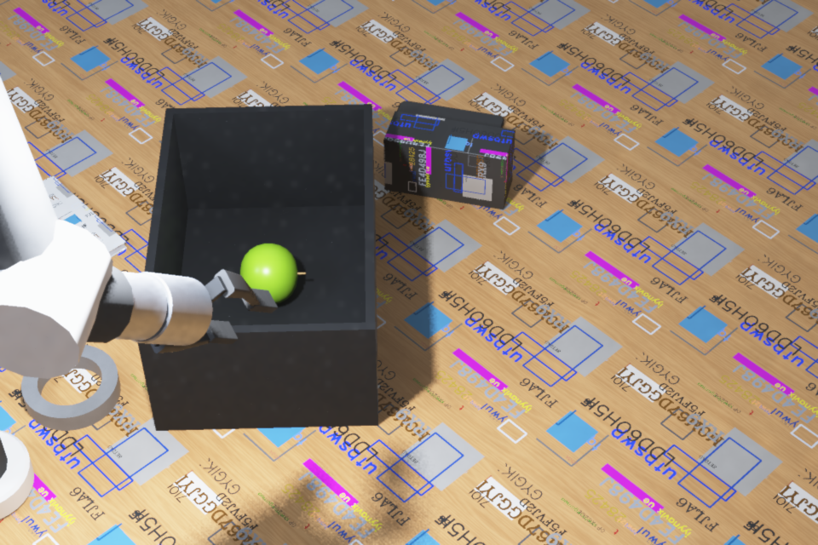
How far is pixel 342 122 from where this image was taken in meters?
1.911

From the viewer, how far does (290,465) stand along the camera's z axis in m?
1.726

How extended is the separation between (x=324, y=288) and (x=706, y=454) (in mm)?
520

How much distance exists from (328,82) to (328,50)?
74 millimetres

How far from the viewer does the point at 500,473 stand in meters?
1.716

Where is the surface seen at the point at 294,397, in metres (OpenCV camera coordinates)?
(-0.131, 0.143, 1.723)

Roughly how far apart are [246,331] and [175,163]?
0.354 m

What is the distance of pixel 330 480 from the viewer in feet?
5.613

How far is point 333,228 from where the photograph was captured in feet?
6.520

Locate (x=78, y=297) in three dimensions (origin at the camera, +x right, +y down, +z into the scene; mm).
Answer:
(-252, 19, 1152)

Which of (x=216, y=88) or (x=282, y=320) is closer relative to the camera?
(x=282, y=320)

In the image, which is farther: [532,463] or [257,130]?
[257,130]

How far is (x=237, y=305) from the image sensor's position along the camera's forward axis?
6.213ft

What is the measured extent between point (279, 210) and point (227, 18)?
17.34 inches

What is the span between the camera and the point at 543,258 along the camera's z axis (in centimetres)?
195.1

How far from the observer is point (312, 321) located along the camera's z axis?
6.149ft

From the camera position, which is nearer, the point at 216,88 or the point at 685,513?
the point at 685,513
